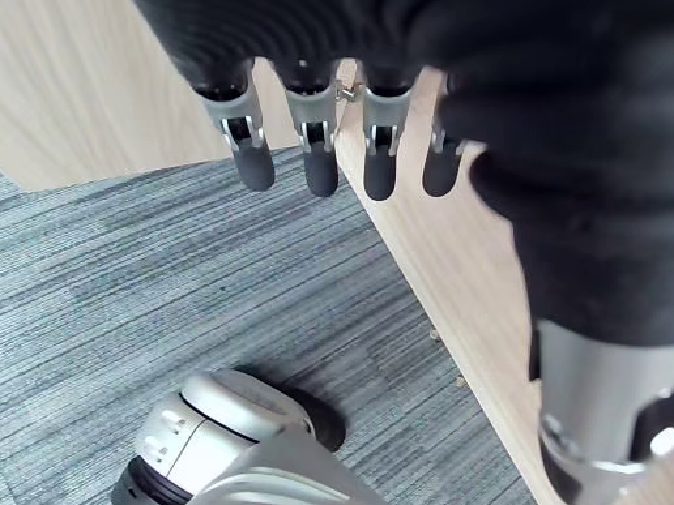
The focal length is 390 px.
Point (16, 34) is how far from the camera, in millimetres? 325
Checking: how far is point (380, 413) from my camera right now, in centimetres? 58.8
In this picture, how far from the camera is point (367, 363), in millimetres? 604
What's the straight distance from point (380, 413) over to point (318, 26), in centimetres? 59.5
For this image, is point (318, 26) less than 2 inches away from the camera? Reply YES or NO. NO
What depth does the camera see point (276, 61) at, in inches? 3.2
